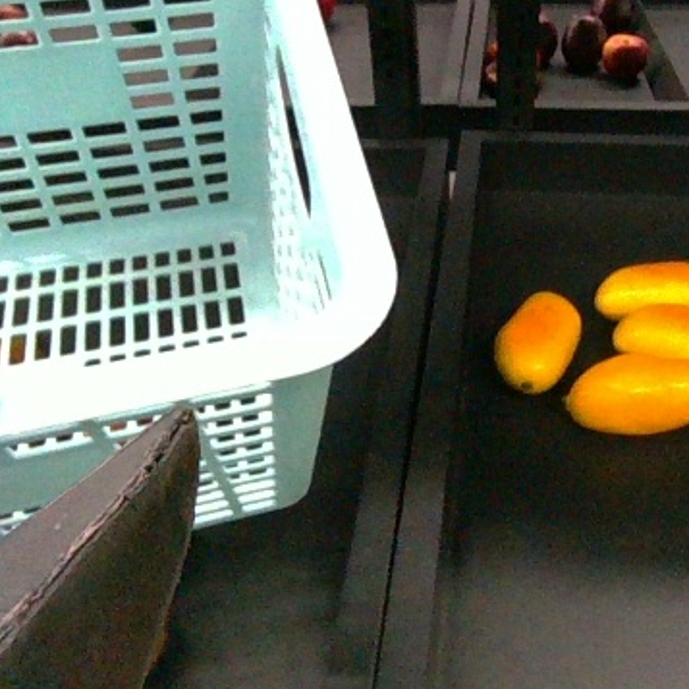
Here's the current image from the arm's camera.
- Check the distance from my fingertips to the basket located at (x=83, y=184).
- Around 425 mm to the basket located at (x=83, y=184).
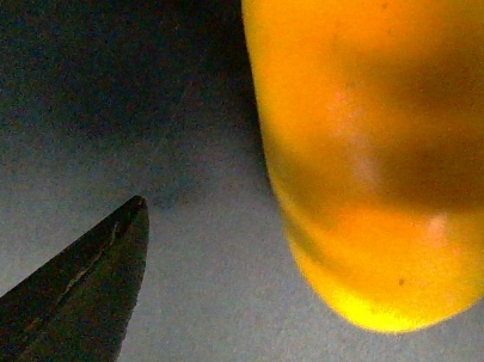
- Check the distance from my fingertips to the smooth elongated yellow-orange mango located at (x=399, y=83).
- Around 36 mm to the smooth elongated yellow-orange mango located at (x=399, y=83).
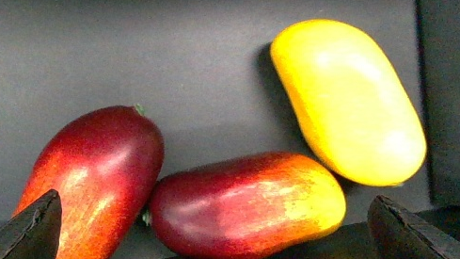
- Check the distance from my fingertips to the darker red mango located at (x=94, y=194).
- Around 105 mm to the darker red mango located at (x=94, y=194).
